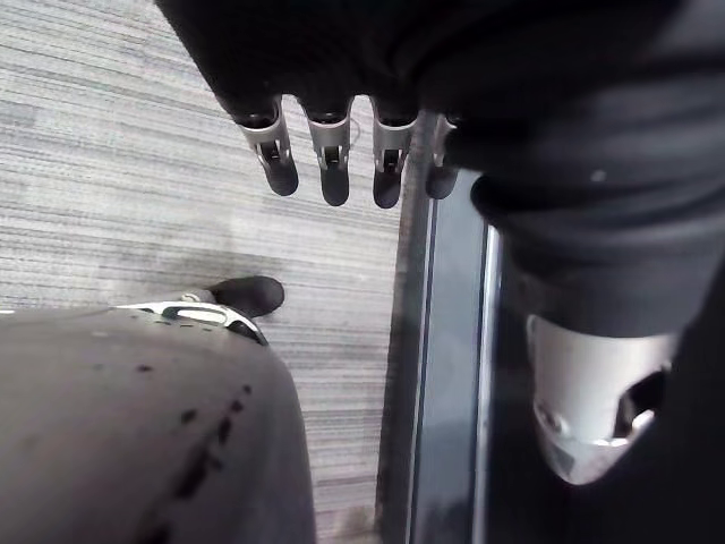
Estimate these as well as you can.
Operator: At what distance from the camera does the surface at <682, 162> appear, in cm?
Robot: 5.2 centimetres
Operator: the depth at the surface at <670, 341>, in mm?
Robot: 74 millimetres
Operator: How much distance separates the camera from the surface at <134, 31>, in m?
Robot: 0.527 metres
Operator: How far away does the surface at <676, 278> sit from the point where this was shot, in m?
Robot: 0.064 metres
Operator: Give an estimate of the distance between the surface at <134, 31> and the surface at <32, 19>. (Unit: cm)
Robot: 13.5 centimetres
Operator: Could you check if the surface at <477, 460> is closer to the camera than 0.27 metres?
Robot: no
